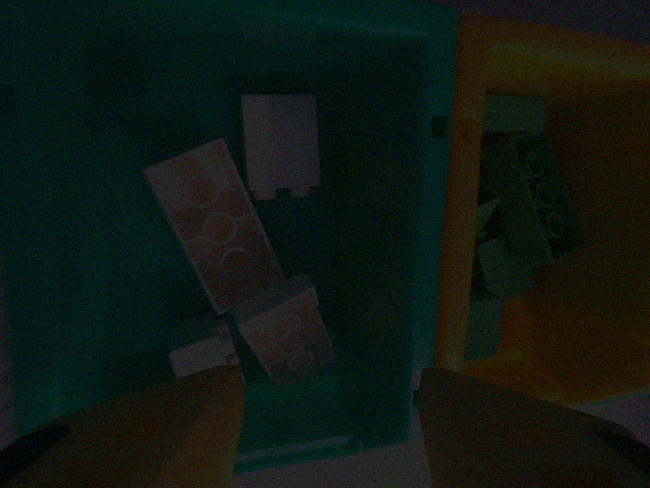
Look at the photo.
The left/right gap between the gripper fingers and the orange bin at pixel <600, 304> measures 13.3 centimetres to the right.
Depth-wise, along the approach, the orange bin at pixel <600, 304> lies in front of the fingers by 9.3 centimetres.
